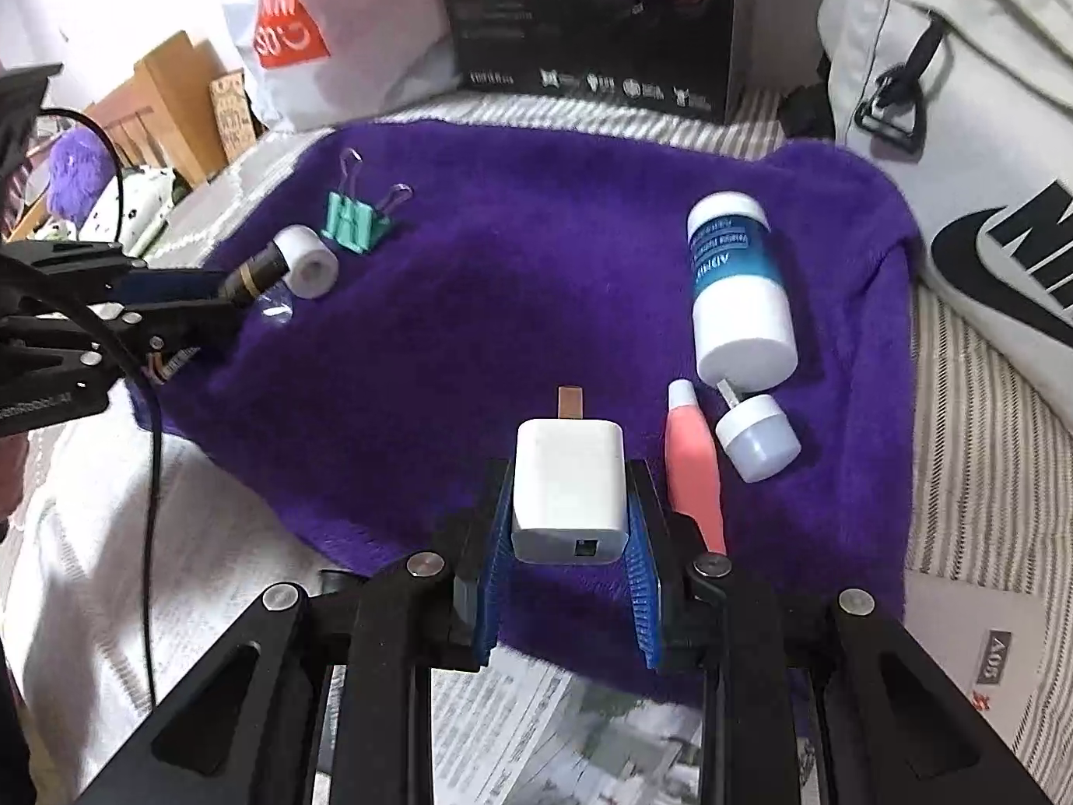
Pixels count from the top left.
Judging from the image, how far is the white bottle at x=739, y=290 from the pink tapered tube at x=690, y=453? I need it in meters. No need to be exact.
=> Somewhere around 0.06 meters.
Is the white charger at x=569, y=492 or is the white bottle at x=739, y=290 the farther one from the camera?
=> My answer is the white bottle.
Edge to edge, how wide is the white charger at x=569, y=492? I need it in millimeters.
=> Probably around 25 millimeters.
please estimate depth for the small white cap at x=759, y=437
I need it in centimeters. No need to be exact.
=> I'd say 14 centimeters.
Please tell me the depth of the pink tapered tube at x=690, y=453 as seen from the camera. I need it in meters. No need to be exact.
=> It's about 0.15 meters away.
